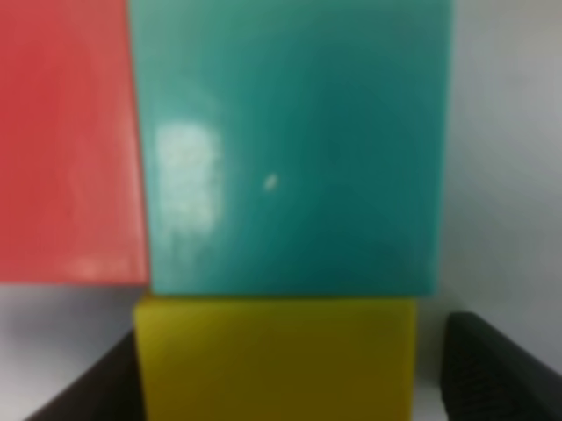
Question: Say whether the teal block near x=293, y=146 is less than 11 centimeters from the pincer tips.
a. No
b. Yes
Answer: b

